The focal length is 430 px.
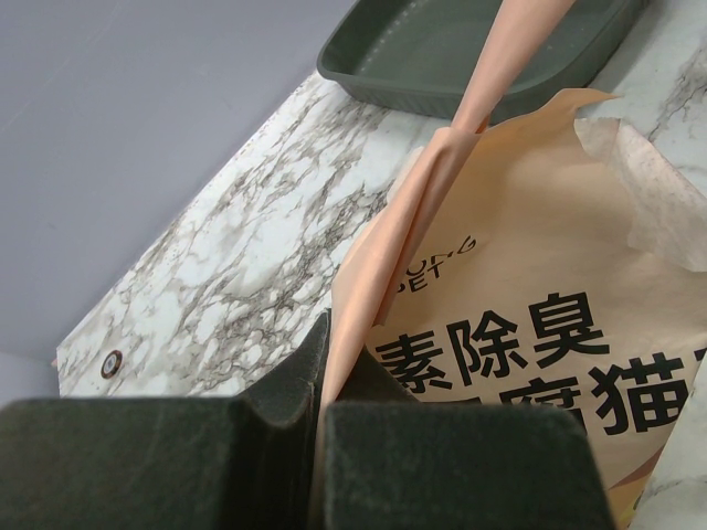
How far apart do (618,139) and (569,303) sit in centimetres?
8.0

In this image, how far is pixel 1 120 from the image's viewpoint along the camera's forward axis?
0.53 m

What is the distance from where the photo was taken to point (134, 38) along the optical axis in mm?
558

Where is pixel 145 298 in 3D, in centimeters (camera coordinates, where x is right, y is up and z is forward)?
(-31.0, -4.2, 63.1)

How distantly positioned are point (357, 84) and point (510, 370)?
0.43 metres

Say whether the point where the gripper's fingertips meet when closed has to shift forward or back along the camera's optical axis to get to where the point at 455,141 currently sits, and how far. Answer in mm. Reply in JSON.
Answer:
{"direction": "back", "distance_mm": 57}

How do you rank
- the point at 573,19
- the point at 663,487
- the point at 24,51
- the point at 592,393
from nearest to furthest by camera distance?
the point at 592,393
the point at 663,487
the point at 573,19
the point at 24,51

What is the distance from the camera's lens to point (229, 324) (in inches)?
20.00

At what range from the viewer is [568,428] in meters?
0.03

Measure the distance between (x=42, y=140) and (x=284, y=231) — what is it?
347 mm

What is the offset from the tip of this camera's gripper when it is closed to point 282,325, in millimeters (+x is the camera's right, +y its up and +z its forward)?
(-73, -40, 312)

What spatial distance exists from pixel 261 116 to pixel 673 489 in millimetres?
677

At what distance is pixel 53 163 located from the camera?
582mm

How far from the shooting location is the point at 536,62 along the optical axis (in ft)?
1.46

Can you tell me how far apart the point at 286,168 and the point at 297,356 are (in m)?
0.53

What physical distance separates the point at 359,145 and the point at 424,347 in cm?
42.3

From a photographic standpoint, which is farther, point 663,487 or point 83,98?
point 83,98

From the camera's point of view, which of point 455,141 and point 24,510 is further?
point 455,141

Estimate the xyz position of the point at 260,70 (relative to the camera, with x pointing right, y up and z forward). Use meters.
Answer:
(-0.148, 0.309, 0.662)

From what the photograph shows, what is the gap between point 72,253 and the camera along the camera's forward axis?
2.144 ft

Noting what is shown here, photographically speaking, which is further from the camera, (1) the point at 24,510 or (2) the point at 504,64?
(2) the point at 504,64

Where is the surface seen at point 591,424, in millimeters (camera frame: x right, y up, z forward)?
(85, -56, 155)

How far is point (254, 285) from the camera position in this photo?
0.52 metres

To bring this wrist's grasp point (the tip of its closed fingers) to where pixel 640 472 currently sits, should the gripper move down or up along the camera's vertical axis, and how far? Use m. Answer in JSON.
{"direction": "down", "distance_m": 0.055}

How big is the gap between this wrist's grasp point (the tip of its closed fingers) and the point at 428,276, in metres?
0.04

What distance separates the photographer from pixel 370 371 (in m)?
0.09

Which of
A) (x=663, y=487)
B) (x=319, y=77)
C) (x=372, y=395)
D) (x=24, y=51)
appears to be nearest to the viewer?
(x=372, y=395)
